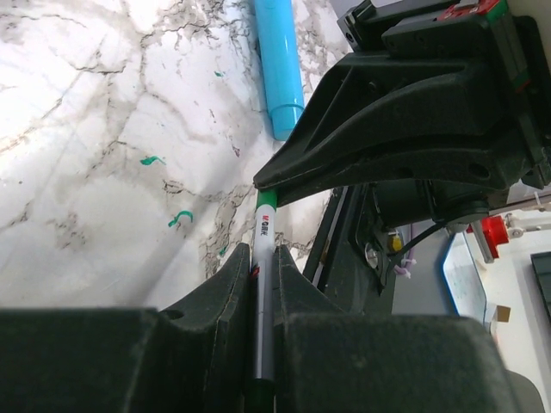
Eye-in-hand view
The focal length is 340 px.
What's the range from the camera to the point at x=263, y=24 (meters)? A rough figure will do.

Around 0.29 m.

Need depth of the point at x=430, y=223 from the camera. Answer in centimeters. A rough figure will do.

That's 64 cm.

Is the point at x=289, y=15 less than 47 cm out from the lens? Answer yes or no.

Yes

